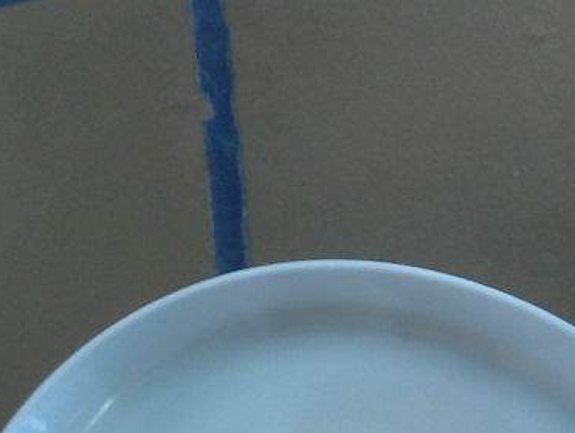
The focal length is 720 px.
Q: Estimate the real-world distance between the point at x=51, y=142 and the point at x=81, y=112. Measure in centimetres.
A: 1.1
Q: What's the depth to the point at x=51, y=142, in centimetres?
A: 19.4
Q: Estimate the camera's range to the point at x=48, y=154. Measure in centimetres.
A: 19.4
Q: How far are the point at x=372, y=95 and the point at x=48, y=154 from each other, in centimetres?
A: 8.8
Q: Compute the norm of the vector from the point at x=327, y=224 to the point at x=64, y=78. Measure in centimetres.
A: 8.4
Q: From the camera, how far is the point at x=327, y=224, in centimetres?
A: 17.6
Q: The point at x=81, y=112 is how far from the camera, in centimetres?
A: 19.3
